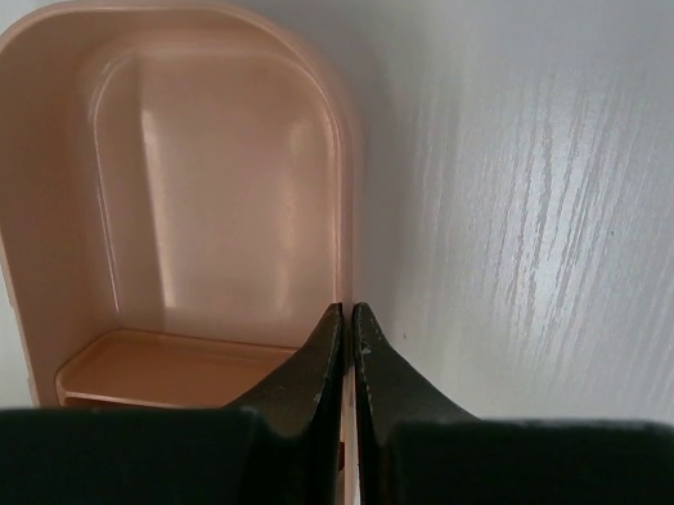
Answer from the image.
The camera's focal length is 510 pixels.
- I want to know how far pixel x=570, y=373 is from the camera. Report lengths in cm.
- 17.4 cm
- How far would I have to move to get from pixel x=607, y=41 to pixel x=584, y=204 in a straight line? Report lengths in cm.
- 4.8 cm
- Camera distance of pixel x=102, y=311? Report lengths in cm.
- 18.6 cm
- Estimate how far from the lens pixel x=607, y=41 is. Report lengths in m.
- 0.137 m
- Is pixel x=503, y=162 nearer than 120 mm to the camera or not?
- no
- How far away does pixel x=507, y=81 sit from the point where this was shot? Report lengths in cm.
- 14.6 cm
